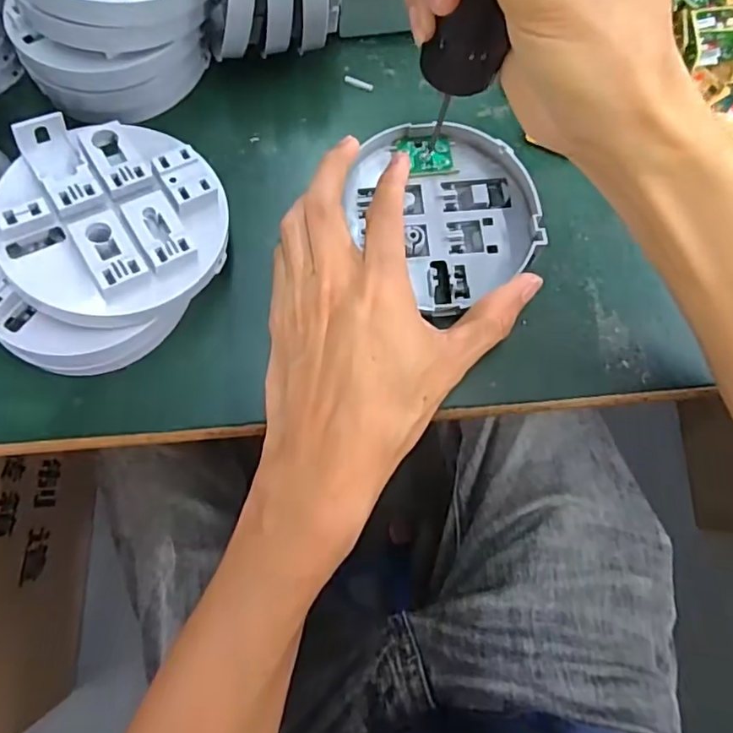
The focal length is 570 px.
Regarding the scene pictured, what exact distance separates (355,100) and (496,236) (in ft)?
0.398

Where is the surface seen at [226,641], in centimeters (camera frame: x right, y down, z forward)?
(-5.8, 10.7, 25.7)

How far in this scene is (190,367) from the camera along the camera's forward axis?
11.45 inches

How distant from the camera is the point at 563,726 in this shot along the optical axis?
0.432 meters

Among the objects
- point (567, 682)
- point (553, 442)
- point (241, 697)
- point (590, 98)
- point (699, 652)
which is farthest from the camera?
point (699, 652)

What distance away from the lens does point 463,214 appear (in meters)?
0.296

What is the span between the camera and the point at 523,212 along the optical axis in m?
0.293

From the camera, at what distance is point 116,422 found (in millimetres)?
289

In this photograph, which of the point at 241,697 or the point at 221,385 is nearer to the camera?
the point at 241,697

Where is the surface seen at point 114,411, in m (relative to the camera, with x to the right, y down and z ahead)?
(-0.126, 0.019, 0.288)

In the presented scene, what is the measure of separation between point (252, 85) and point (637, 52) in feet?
0.758

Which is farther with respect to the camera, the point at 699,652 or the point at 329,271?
the point at 699,652

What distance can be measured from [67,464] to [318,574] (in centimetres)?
72.8

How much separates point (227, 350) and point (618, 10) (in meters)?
0.222

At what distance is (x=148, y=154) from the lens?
0.849 feet

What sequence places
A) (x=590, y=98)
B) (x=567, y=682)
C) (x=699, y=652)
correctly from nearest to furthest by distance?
(x=590, y=98) → (x=567, y=682) → (x=699, y=652)

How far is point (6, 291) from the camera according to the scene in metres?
0.249

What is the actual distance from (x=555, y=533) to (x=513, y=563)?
0.134 ft

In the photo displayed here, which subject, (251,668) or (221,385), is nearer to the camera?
(251,668)

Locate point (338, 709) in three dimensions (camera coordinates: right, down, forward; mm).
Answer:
(-22, 228, 451)

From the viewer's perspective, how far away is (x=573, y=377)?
0.302 m

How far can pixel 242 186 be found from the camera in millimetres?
308

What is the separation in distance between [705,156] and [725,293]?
5.6 cm
